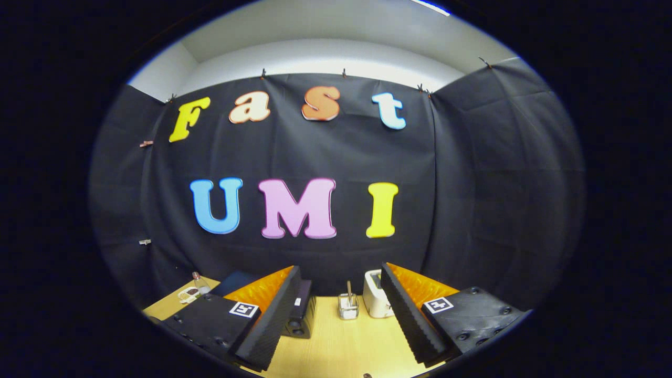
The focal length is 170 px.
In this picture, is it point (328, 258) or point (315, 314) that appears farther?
point (328, 258)

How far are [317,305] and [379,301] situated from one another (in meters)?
0.305

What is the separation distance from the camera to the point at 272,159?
2.172 ft

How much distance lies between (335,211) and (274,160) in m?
0.356

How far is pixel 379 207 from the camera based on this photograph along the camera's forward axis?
74.2 centimetres

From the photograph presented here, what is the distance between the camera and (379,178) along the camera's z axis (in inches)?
29.19

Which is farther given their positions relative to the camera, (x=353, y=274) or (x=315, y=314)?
(x=353, y=274)

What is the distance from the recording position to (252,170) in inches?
25.52

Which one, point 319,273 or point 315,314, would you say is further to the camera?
point 319,273

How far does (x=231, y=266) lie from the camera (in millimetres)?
622

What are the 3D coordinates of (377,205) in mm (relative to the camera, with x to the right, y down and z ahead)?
(161, 70, 740)

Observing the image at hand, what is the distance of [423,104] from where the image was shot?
793 mm

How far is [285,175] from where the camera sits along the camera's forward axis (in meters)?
0.672

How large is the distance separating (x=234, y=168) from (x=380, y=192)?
0.661 meters

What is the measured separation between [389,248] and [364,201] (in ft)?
0.973

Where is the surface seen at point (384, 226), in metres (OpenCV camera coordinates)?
(0.201, 0.181, 0.748)

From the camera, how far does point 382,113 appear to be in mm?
739

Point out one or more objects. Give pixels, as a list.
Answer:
- dark box [300,315]
- small glass [348,307]
- white toaster oven [374,300]
- wooden table [341,346]
